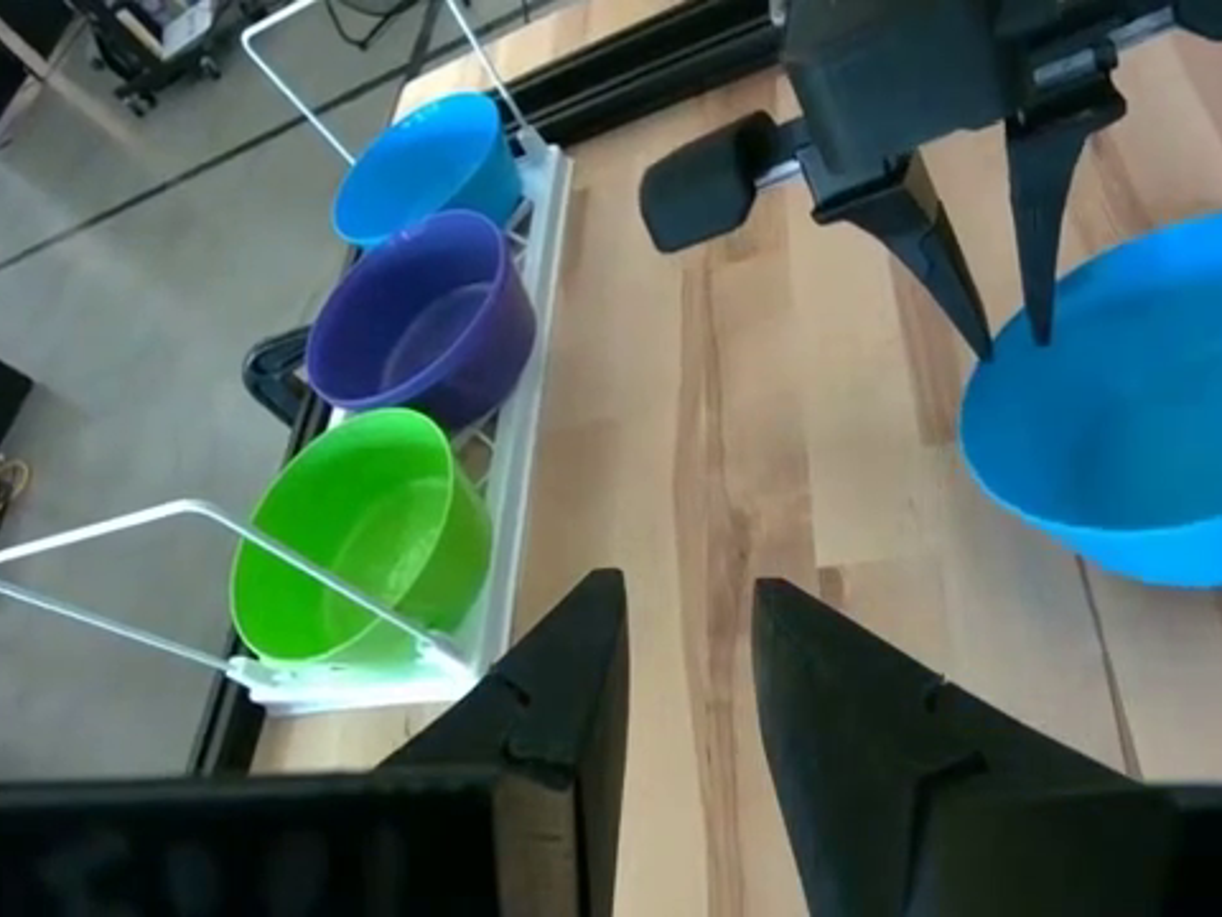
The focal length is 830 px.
1. Which half of the photo could you skip when looking for the purple mini bowl at (423, 329), left or right?
Options: right | left
right
2. Which direction of camera yaw, right or left, would bring the purple mini bowl at (423, 329) closer to the middle of the image?
Options: left | right
left
